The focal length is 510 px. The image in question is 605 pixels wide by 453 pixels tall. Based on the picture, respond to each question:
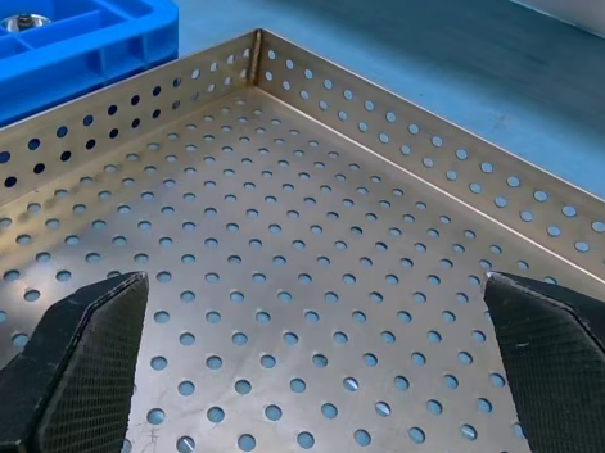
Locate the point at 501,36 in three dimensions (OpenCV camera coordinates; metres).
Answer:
(0.174, -0.167, 0.464)

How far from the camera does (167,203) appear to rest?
0.245 meters

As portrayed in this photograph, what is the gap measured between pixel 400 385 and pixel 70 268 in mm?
144

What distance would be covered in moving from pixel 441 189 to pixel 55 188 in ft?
0.679

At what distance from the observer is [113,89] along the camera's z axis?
0.243m

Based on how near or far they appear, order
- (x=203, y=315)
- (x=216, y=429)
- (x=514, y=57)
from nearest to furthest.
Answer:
(x=216, y=429) → (x=203, y=315) → (x=514, y=57)

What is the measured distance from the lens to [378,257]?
0.248m

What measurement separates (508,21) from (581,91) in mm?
118

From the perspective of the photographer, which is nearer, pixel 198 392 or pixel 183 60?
pixel 198 392

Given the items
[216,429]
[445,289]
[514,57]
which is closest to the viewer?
[216,429]

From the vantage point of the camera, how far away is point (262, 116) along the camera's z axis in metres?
0.317

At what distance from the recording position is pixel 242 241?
0.237m

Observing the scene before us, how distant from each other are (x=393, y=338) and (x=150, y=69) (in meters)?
0.178

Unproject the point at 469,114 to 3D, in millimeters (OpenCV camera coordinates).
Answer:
(113, -76, 359)

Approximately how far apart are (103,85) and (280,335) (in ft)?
0.501

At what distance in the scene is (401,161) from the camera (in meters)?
0.303

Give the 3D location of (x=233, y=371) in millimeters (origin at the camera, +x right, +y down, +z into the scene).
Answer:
(-27, 55, 190)

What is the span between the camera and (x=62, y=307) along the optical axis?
0.235 feet

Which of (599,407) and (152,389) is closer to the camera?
(599,407)

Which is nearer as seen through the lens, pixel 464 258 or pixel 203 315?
pixel 203 315

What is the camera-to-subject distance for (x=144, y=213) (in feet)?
0.777

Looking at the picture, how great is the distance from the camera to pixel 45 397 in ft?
0.187
